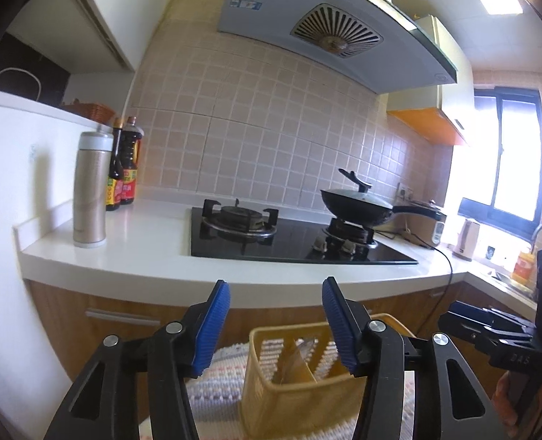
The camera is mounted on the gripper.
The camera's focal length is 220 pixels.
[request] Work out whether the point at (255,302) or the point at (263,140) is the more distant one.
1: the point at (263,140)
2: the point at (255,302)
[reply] 1: the point at (263,140)
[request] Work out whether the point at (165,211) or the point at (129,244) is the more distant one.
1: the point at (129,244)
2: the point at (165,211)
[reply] 2: the point at (165,211)
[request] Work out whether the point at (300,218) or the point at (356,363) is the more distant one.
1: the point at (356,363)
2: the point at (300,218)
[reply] 2: the point at (300,218)
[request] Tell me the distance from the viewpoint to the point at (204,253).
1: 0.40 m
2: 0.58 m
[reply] 1: 0.40 m
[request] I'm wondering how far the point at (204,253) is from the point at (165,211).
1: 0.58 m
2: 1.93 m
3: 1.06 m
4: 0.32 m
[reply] 4: 0.32 m
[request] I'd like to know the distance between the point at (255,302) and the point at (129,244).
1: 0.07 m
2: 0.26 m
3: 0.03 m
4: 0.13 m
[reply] 2: 0.26 m
